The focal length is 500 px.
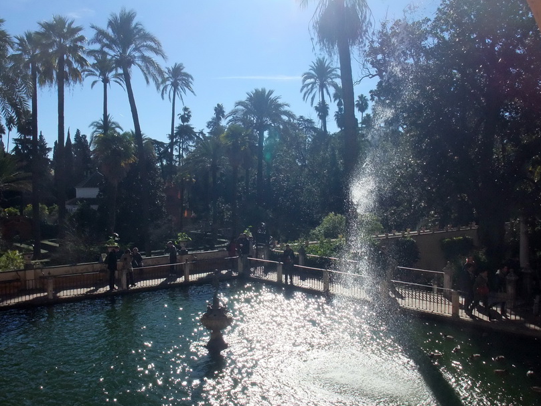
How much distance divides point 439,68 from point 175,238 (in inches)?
915

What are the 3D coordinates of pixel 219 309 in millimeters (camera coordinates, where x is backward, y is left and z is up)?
(-12260, 1272, -2635)

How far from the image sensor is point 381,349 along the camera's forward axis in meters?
12.4

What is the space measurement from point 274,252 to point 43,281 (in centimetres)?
1082

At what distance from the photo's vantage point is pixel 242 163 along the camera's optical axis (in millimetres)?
39147

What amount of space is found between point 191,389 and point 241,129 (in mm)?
29218

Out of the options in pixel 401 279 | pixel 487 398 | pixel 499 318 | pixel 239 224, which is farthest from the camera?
pixel 239 224

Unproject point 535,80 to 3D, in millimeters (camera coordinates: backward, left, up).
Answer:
(-15419, -8207, 3797)

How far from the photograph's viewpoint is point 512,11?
15752mm

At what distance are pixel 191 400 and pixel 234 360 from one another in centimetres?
222

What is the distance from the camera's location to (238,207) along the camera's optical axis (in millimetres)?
46291

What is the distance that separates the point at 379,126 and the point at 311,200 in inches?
577

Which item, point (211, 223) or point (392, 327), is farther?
point (211, 223)

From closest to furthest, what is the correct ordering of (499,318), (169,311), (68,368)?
(68,368) → (499,318) → (169,311)

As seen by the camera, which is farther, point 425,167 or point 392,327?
point 425,167

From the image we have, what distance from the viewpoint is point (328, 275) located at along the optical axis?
18518 millimetres

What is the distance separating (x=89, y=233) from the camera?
31.3 metres

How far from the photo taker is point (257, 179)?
45.7m

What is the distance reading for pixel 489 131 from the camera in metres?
16.9

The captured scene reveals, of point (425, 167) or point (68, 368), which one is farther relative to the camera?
point (425, 167)

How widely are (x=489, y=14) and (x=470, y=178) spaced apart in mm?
5336

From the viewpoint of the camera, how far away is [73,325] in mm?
14889

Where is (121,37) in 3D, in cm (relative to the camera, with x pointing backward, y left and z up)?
(-3312, 994, 1101)
